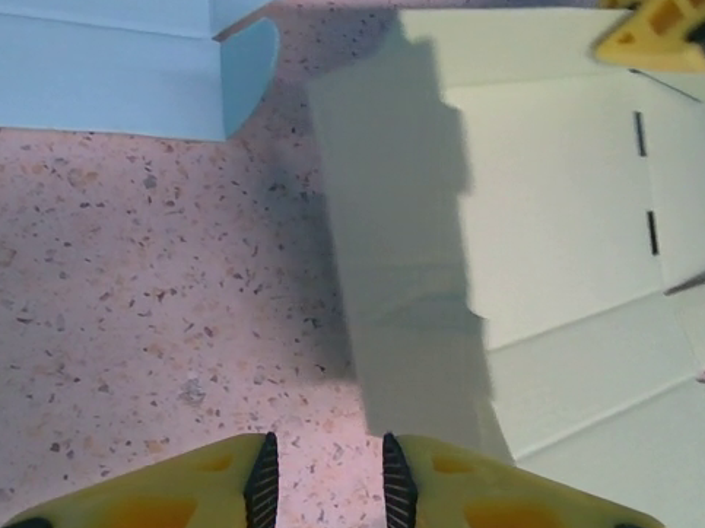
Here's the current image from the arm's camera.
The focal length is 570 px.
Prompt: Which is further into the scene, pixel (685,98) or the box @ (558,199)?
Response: pixel (685,98)

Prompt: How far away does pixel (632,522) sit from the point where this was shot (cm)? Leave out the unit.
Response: 6.4

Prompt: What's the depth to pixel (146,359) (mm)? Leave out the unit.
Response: 171

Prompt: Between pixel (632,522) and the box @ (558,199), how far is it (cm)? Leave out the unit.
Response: 18.3

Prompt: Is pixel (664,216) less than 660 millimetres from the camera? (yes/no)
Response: Yes

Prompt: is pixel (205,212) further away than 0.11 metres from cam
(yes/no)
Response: Yes

